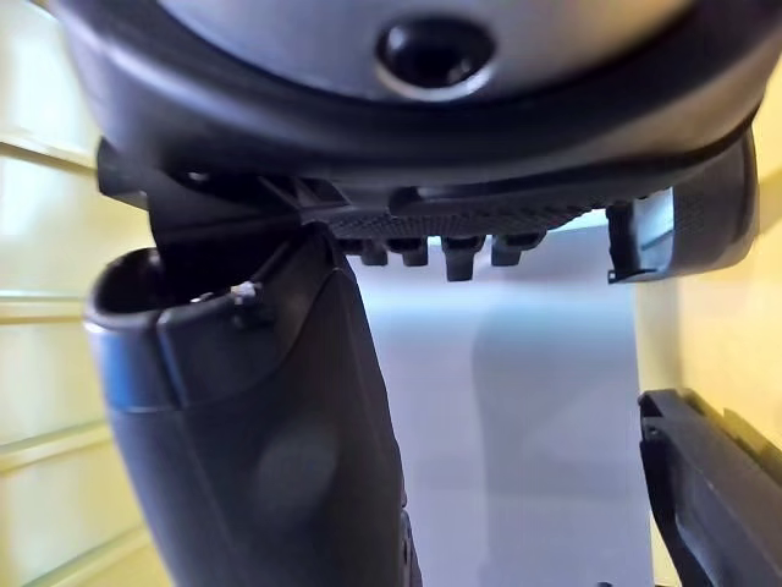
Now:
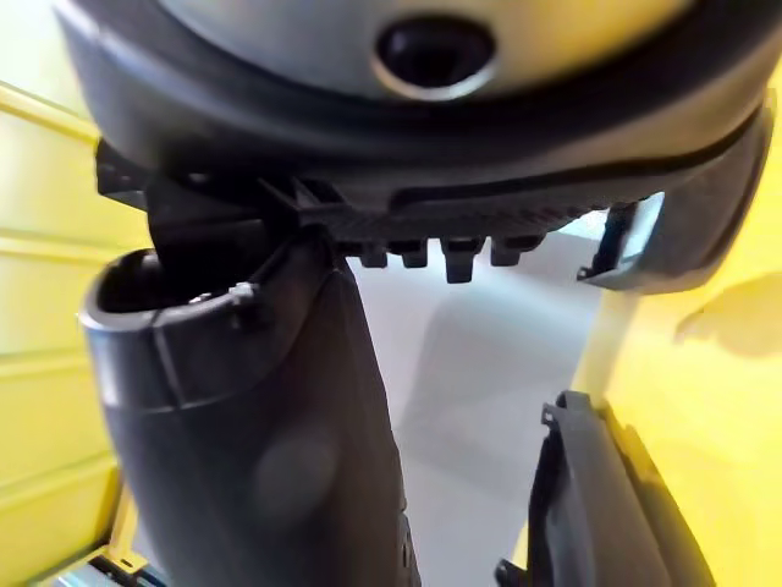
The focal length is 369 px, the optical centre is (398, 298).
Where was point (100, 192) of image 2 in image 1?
on the gripper
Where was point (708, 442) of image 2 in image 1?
out of view
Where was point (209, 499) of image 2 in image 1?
on the gripper
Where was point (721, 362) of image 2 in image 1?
out of view
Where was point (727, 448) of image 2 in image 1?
out of view
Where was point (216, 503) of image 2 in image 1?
on the gripper
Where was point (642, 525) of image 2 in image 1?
out of view
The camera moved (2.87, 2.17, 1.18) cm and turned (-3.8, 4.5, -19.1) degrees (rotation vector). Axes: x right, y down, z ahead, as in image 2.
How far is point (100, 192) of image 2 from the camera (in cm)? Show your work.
Match in image 1: it moves with the camera, so can't triangulate
Depth by eye ≈ 8.0 cm
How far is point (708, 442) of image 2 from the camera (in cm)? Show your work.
Match in image 1: out of view, so can't triangulate
Depth by eye ≈ 11.2 cm
